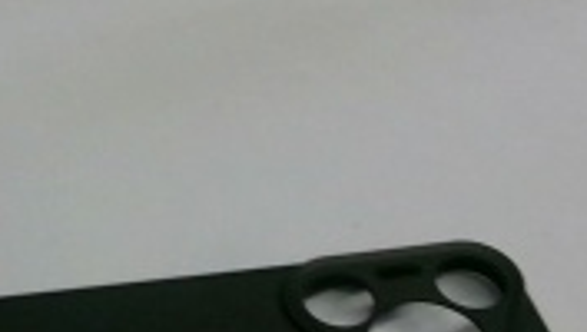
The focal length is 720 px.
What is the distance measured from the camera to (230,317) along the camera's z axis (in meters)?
0.178

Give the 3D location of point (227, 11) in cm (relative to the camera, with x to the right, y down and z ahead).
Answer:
(-3.0, -6.9, 32.9)

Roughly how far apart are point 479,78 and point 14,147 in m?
0.178

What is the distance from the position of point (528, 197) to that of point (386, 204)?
1.83 inches

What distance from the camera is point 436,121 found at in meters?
0.268

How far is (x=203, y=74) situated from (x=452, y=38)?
10.9 cm

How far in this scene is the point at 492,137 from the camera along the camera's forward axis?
0.856 ft

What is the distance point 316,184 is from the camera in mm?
237

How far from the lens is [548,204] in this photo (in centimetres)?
23.4

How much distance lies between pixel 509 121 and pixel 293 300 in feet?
0.420

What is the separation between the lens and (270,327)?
177mm

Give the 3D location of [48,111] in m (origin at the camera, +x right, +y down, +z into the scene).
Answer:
(-0.091, -0.020, 0.262)

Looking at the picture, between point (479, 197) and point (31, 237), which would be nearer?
point (31, 237)

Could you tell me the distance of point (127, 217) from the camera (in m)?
0.220

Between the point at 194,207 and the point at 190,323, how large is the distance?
2.19 inches

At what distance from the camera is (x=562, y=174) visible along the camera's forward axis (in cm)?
24.7

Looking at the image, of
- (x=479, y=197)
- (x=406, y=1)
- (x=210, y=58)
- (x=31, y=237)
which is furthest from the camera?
(x=406, y=1)

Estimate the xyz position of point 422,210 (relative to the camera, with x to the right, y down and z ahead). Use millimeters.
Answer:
(40, 14, 229)

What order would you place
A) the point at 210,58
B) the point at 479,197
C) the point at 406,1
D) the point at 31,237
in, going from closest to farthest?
the point at 31,237 → the point at 479,197 → the point at 210,58 → the point at 406,1

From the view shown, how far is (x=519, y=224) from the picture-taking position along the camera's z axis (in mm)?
226

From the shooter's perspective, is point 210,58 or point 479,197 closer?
point 479,197

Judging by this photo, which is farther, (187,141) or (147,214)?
(187,141)

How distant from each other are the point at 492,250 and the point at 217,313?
0.254 feet
